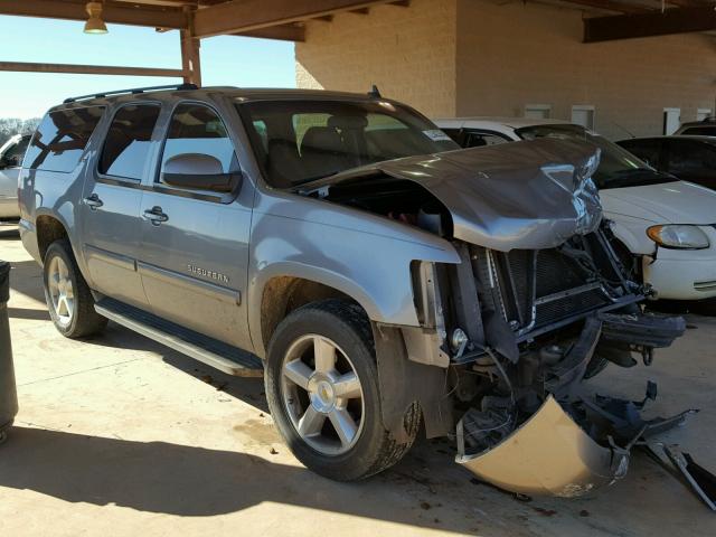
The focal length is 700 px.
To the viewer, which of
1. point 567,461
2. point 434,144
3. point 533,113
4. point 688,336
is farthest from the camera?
point 533,113

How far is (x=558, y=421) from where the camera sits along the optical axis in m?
2.79

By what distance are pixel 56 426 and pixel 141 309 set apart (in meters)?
1.07

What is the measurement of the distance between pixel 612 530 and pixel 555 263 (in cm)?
134

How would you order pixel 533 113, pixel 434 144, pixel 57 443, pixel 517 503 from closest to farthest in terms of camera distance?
1. pixel 517 503
2. pixel 57 443
3. pixel 434 144
4. pixel 533 113

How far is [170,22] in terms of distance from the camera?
1459cm

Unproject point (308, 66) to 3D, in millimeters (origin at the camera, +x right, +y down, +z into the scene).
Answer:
(-1182, -4795, 16719)

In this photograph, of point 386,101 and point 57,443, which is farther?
point 386,101

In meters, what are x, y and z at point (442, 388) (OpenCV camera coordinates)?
(0.39, 0.56, 3.28)

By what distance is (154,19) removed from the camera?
14.5 meters

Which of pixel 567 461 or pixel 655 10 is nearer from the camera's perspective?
pixel 567 461

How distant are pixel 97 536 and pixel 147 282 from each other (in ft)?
6.28

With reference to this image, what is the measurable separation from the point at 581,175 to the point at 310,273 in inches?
60.5

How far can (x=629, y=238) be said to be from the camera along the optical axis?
629cm

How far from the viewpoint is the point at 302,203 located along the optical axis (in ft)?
11.7

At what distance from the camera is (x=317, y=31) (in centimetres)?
1631

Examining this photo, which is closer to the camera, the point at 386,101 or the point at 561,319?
the point at 561,319

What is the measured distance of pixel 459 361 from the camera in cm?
300

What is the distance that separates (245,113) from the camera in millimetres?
4211

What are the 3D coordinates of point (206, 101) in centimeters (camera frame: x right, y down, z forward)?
(-94, -103, 436)

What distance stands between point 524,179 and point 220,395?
258 centimetres

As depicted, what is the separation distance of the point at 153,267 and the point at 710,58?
67.0 ft

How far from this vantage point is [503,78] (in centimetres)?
1410
